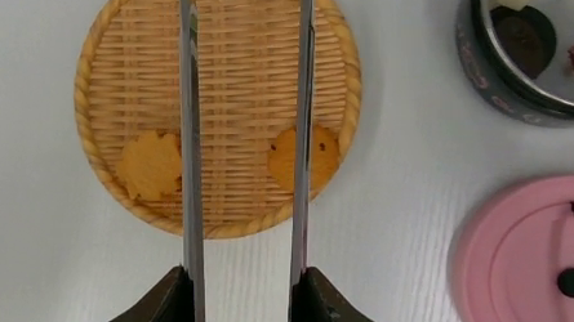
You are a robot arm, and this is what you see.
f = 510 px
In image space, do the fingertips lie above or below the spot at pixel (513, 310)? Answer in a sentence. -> In the 2D image, the fingertips are above the spot at pixel (513, 310).
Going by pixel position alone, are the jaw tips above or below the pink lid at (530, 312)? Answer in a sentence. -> The jaw tips appear above the pink lid at (530, 312) in the picture.
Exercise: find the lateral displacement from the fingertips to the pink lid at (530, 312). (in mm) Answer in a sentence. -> To line the gripper up with the pink lid at (530, 312), it needs to move 159 millimeters right.
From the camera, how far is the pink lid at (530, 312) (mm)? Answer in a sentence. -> The pink lid at (530, 312) lies at roughly 284 millimeters from the camera.
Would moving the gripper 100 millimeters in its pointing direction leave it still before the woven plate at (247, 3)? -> yes
